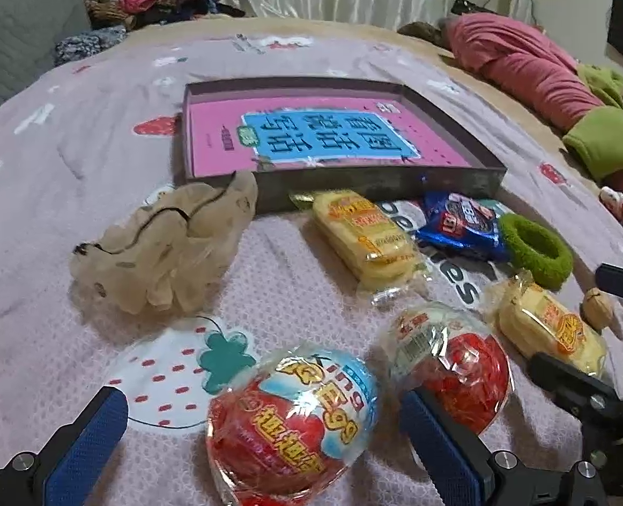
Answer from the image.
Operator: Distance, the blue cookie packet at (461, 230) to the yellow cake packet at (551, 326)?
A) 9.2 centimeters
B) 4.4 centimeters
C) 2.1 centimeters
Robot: A)
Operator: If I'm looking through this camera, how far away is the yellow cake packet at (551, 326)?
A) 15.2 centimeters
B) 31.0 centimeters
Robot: A)
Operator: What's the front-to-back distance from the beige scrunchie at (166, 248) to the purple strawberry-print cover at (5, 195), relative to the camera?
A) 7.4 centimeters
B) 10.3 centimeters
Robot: A)
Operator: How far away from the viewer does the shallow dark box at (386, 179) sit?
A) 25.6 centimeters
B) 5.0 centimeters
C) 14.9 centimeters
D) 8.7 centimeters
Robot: A)
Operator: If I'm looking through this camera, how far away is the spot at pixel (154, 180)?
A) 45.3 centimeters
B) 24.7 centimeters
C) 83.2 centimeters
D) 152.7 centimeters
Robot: B)
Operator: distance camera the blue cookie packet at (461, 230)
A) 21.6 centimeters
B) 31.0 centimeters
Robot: A)
